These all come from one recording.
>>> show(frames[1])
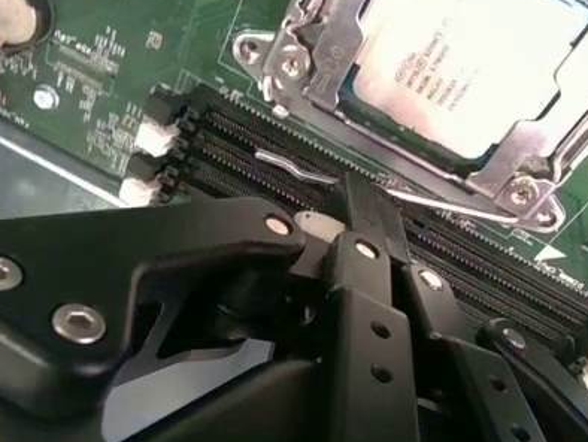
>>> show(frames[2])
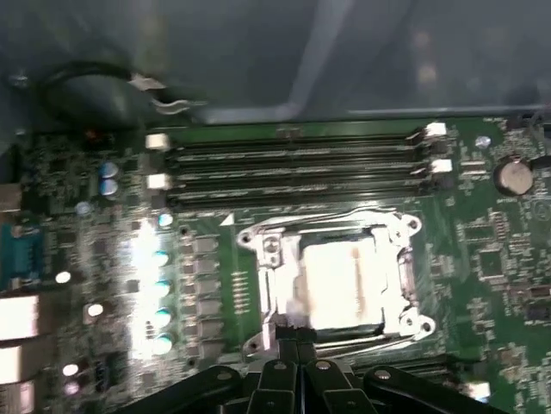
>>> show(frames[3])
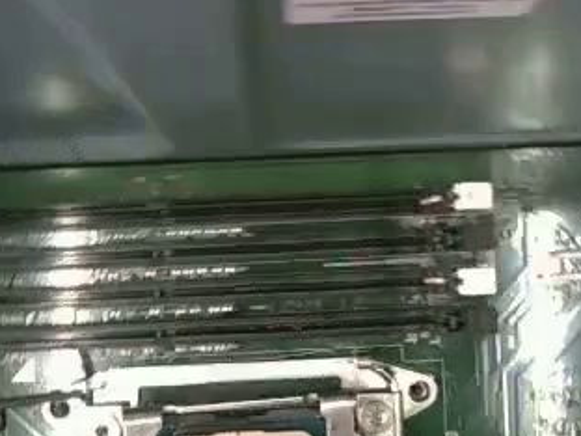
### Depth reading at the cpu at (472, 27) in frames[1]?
about 0.136 m

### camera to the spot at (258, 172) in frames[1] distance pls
about 0.179 m

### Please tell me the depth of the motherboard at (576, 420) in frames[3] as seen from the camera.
about 0.195 m

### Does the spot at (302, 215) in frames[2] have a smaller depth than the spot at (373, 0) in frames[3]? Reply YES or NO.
NO

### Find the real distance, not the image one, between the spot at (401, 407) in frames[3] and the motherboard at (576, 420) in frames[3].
about 0.049 m

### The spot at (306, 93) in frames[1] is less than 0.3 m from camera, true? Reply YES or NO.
YES

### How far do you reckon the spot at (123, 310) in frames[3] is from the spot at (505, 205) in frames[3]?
about 0.105 m

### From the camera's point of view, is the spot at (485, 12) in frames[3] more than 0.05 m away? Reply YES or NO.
YES

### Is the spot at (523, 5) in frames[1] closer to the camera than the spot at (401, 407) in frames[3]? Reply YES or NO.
YES

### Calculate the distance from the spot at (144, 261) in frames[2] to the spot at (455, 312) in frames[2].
about 0.174 m

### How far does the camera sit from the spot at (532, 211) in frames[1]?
about 0.161 m

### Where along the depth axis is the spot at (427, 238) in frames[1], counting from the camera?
about 0.178 m

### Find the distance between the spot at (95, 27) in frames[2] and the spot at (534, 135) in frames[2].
about 0.245 m

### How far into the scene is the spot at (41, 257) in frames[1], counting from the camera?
about 0.079 m

